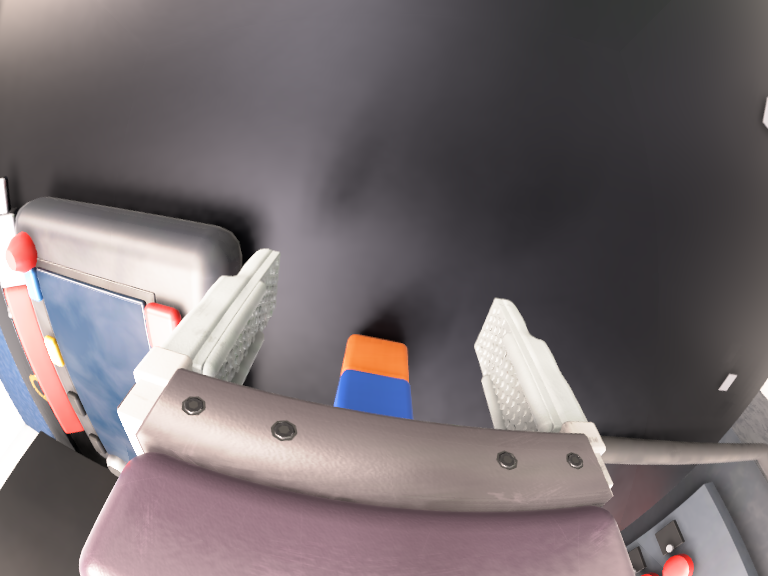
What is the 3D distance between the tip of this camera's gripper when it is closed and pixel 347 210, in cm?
6.5

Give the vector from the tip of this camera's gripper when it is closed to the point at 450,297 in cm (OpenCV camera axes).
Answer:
(4.1, 0.0, 6.1)

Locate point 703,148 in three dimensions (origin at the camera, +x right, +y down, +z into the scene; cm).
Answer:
(22.1, -9.6, 15.6)

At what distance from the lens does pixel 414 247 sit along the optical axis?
200 millimetres

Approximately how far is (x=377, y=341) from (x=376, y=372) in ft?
0.097

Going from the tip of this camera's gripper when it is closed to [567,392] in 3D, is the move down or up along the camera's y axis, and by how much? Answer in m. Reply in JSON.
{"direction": "down", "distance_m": 0.027}

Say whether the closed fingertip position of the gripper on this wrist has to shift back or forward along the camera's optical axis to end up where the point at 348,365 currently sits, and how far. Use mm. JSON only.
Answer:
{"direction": "forward", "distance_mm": 44}

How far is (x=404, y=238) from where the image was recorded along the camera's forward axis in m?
0.198

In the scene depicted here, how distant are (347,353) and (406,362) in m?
0.037

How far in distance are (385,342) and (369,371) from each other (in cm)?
3.2

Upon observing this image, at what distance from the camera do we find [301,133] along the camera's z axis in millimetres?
170

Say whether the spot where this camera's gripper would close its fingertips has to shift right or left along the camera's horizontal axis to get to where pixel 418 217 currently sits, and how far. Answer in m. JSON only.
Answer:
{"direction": "right", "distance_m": 0.019}

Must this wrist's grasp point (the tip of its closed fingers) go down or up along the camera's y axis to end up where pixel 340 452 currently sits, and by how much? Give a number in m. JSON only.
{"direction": "down", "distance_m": 0.022}

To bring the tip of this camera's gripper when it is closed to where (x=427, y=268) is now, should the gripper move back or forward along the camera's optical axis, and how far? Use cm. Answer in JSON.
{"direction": "forward", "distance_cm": 5.3}

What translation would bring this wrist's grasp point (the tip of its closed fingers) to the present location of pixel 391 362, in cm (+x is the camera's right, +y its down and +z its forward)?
(0.5, 3.9, 5.5)

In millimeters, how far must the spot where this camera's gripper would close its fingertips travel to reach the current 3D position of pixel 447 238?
66

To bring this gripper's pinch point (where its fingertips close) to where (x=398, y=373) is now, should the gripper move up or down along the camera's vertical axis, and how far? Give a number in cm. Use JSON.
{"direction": "down", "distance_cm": 4.4}

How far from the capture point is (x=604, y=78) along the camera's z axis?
146 millimetres

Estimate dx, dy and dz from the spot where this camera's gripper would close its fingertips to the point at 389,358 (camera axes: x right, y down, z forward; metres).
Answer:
(0.003, 0.037, 0.058)

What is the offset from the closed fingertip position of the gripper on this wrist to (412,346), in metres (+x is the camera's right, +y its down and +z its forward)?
(0.019, 0.033, 0.080)
